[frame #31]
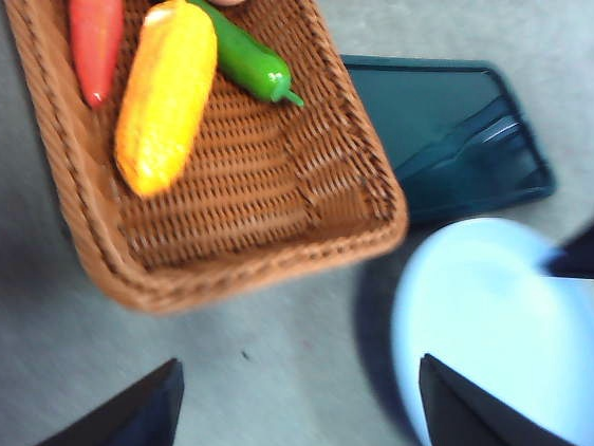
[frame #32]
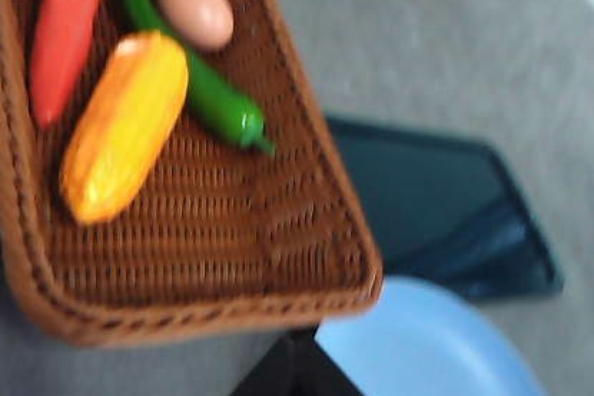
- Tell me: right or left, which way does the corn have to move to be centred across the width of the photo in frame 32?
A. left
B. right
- B. right
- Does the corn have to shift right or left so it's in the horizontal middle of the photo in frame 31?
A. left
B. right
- B. right
